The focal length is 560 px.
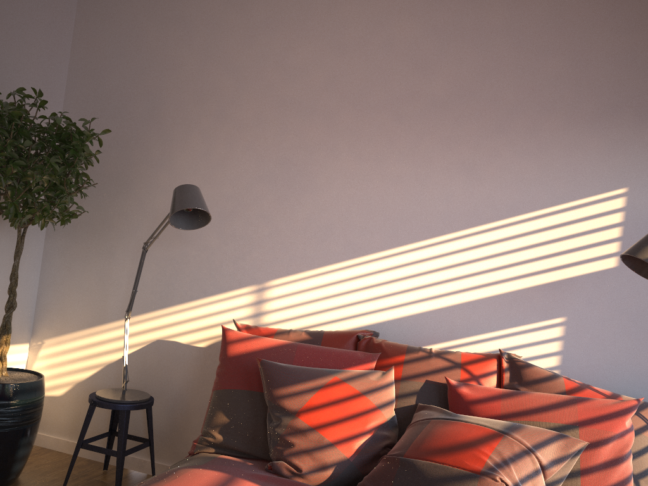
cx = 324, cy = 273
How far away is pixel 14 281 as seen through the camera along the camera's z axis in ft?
9.49

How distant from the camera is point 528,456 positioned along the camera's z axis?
1863 mm

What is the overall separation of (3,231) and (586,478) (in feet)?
10.5

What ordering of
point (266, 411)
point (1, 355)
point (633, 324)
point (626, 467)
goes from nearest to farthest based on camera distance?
point (626, 467) < point (266, 411) < point (633, 324) < point (1, 355)

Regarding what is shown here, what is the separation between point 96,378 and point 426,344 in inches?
78.4

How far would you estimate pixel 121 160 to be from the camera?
11.2ft

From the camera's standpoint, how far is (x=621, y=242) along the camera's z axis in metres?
2.63

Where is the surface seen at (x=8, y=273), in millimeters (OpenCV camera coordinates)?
(-1867, -5, 3316)

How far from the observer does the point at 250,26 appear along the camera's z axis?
10.6 ft

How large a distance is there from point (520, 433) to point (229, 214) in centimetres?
197

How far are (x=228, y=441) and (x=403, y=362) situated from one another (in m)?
0.85

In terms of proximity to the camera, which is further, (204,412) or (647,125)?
(204,412)

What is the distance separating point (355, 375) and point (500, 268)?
3.14ft

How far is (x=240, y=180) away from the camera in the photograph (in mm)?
3192

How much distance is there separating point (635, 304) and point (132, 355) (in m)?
2.71

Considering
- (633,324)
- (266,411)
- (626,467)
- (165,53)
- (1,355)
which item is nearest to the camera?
(626,467)

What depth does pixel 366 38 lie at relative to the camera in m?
3.03

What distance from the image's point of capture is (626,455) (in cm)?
201

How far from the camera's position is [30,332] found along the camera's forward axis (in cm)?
353

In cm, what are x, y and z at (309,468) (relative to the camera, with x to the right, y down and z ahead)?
(-5, 70, 200)

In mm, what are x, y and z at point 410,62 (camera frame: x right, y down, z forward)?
(455, -1112, 2954)

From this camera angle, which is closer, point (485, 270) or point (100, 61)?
point (485, 270)

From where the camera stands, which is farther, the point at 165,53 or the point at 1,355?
the point at 165,53
